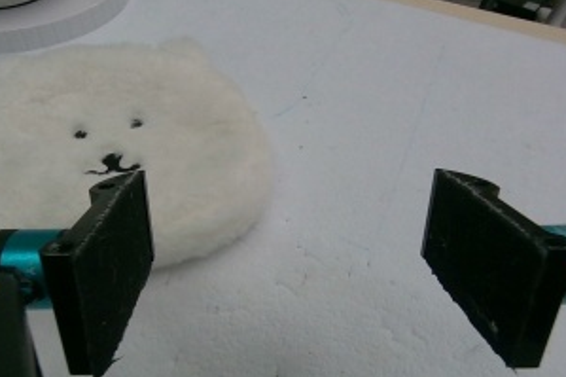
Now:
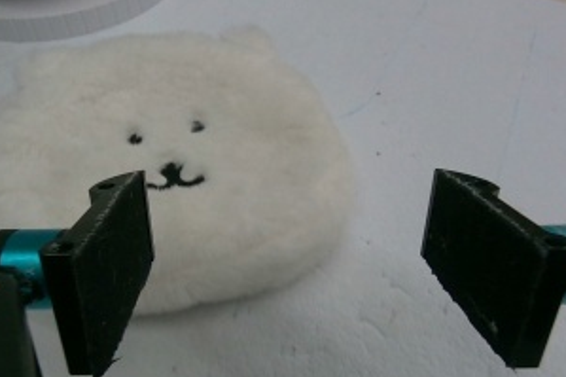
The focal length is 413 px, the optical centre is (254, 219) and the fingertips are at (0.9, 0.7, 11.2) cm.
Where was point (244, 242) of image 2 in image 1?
[170, 214]
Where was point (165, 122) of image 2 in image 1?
[108, 119]
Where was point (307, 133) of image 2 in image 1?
[231, 127]
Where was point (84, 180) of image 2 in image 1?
[33, 169]
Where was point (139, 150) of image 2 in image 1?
[83, 143]
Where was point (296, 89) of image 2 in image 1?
[222, 90]
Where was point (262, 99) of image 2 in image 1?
[190, 98]
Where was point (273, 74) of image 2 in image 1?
[203, 78]
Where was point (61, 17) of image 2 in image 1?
[18, 32]
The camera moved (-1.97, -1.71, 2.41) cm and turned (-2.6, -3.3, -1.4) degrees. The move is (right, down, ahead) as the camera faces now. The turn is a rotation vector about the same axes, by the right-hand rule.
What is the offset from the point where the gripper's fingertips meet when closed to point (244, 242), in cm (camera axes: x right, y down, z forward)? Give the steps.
In image 1: (170, 214)
Lens distortion: small
With the camera's turn undone = (170, 214) rotated by (2.6, 3.3, 1.4) degrees = (195, 194)
Parallax in x = 195 - 244 = -49 px
Pixels from centre = 195 - 254 = -59 px
Depth = (focal length * move right - pixels from centre * move ahead) / parallax = (413 * (-1.97) - (-59) * 2.41) / (-49) = (-813.61 - (-142.19)) / (-49) = -671.42 / (-49) = 13.7 cm
Right of the camera = (x - centre x) * depth / focal length = (244 - 254) * 13.7 / 413 = -0.3 cm
Down from the camera = (y - centre y) * depth / focal length = (242 - 219) * 13.7 / 413 = 0.8 cm
Offset = (right, down, depth) - fingertips = (-0.3, 0.8, 13.7) - (0.9, 0.7, 11.2) = (-1.2, 0.1, 2.5) cm
Between the fingers? no
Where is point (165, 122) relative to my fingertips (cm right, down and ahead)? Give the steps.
In image 1: (108, 119)
Lens distortion: small
With the camera's turn undone = (108, 119) rotated by (2.6, 3.3, 1.4) degrees = (135, 98)
Parallax in x = 135 - 165 = -30 px
Pixels from centre = 135 - 254 = -119 px
Depth = (focal length * move right - pixels from centre * move ahead) / parallax = (413 * (-1.97) - (-119) * 2.41) / (-30) = (-813.61 - (-286.79)) / (-30) = -526.82 / (-30) = 17.6 cm
Right of the camera = (x - centre x) * depth / focal length = (165 - 254) * 17.6 / 413 = -3.8 cm
Down from the camera = (y - centre y) * depth / focal length = (122 - 219) * 17.6 / 413 = -4.1 cm
Offset = (right, down, depth) - fingertips = (-3.8, -4.1, 17.6) - (0.9, 0.7, 11.2) = (-4.7, -4.8, 6.4) cm
Between the fingers? no
